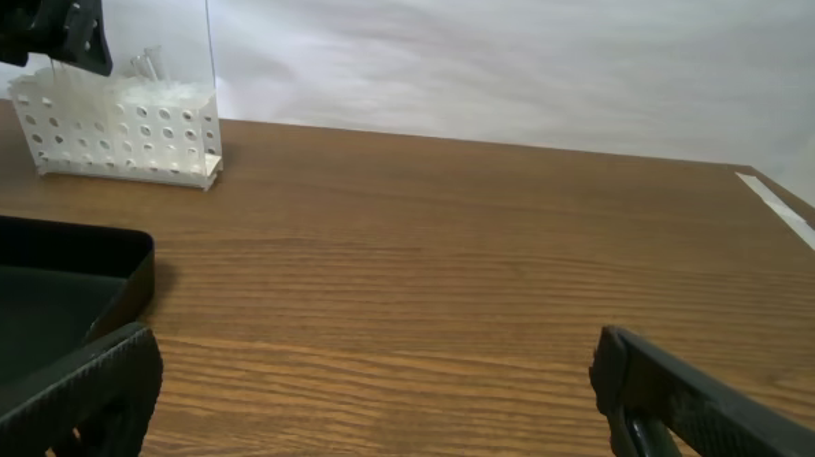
The axial distance from the jaws to the tray near <21, 308> is 6.5 inches.
Ignoring sideways offset, the rack near <118, 129> is ahead of the fingertips along the approach axis by 13.5 inches.
For alignment with the tray near <21, 308>, the direction of travel is left.
The left/right gap between the gripper fingers and the rack near <118, 129> measures 10.0 inches left.
